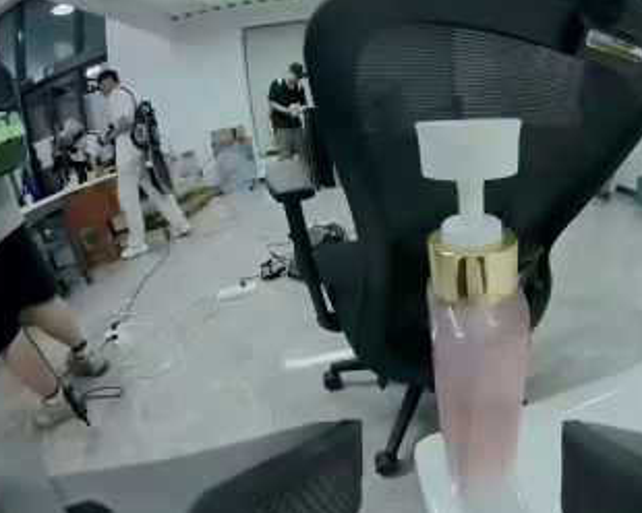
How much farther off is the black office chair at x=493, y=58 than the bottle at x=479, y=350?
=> 11.2 cm.
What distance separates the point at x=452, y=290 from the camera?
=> 11.5 cm.
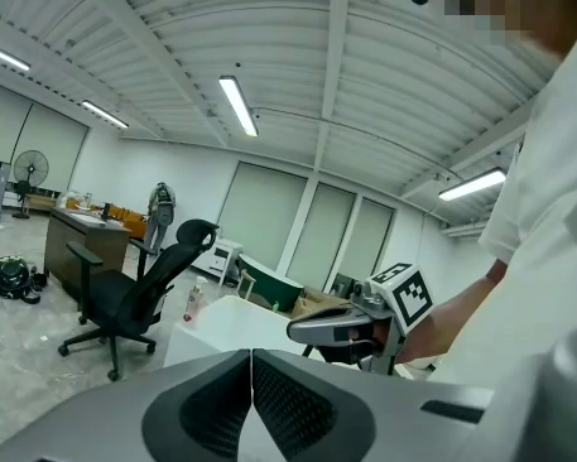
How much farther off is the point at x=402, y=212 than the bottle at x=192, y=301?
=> 299.2 cm.
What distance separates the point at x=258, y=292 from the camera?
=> 298.3 cm.
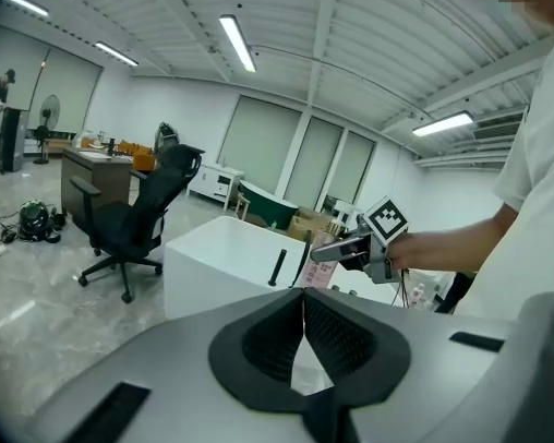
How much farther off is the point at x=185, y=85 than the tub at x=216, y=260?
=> 241.8 cm.
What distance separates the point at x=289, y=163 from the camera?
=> 352.3 cm.
